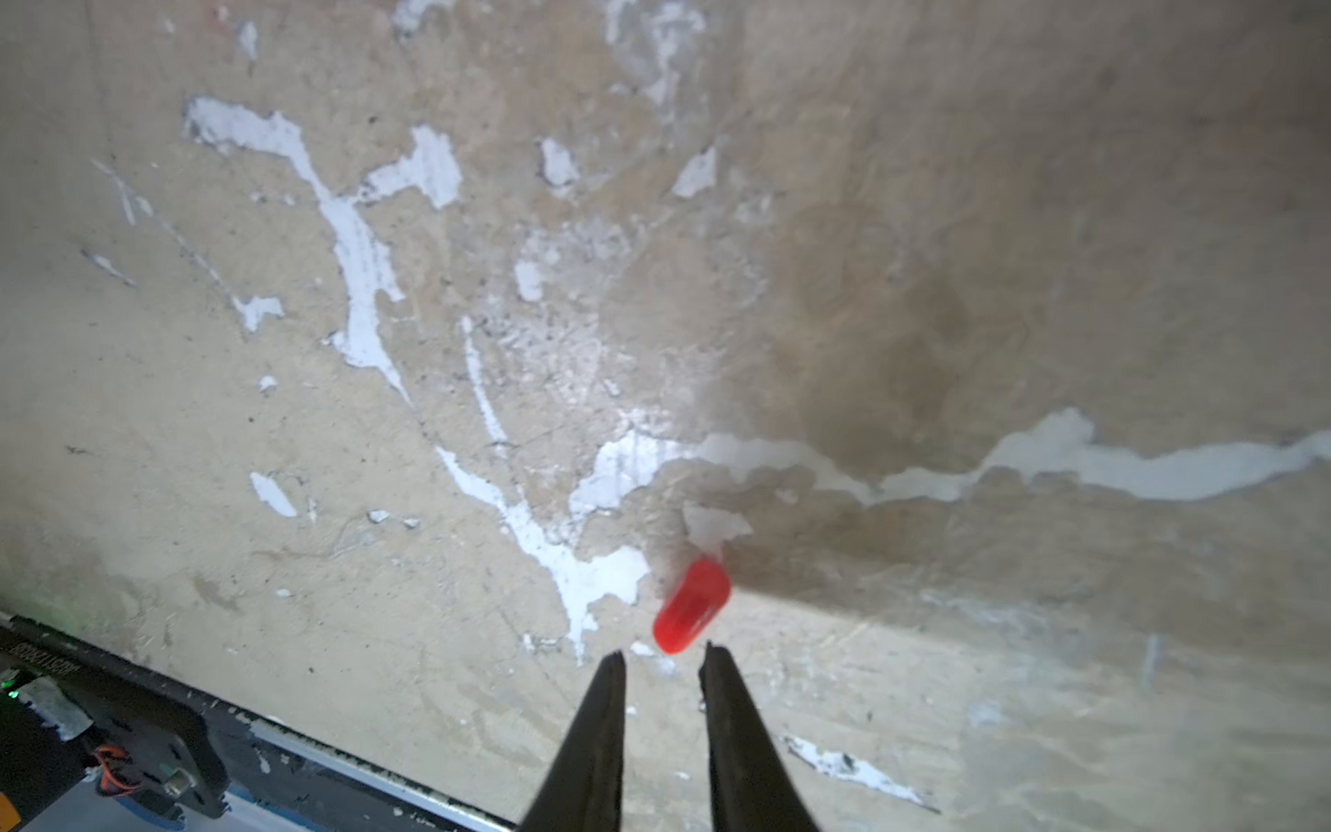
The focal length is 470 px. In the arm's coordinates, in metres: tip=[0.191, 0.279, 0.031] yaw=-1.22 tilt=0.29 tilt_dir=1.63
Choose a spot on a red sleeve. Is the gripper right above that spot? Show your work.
Red sleeve: at (692, 607)
Going straight down, the gripper lands at: (684, 620)
Offset right in the image: about 0.001 m
Offset up in the image: about 0.004 m
Image right, in the arm's axes = (cos(yaw), sin(yaw)) = (cos(-1.22), sin(-1.22)) = (0.344, -0.939)
Image up, in the arm's axes = (-sin(yaw), cos(yaw)) = (0.939, 0.344)
Move = offset right * image right + offset up * image up = 0.001 * (0.344, -0.939) + 0.004 * (0.939, 0.344) = (0.004, 0.000) m
New position = tip + move = (0.191, 0.279) + (0.004, 0.000) = (0.195, 0.279) m
Distance to move = sqrt(0.004^2 + 0.000^2) = 0.004 m
Lined up (within 0.02 m)? 0.004 < 0.02, so yes
